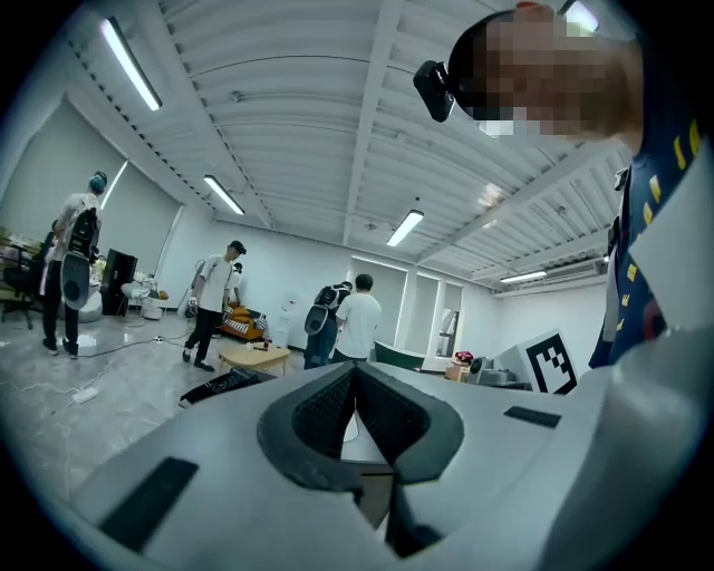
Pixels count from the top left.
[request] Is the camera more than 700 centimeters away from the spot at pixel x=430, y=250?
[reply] No
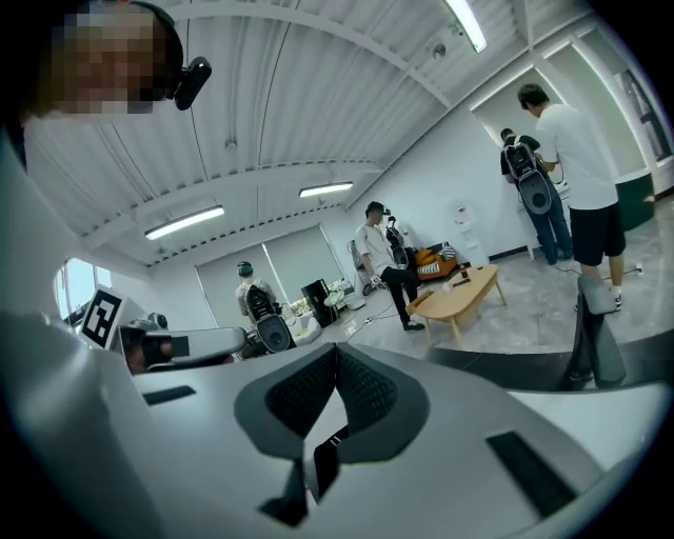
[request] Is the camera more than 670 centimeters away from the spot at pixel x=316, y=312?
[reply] No
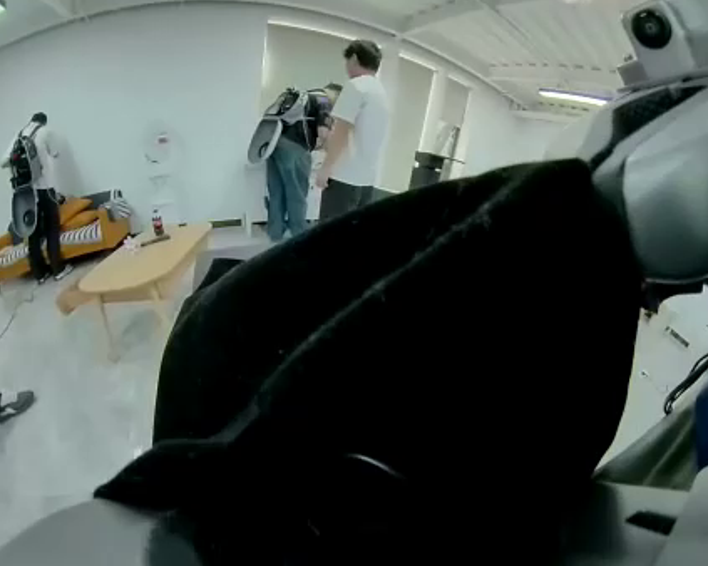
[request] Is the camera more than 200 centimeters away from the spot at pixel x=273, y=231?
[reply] Yes
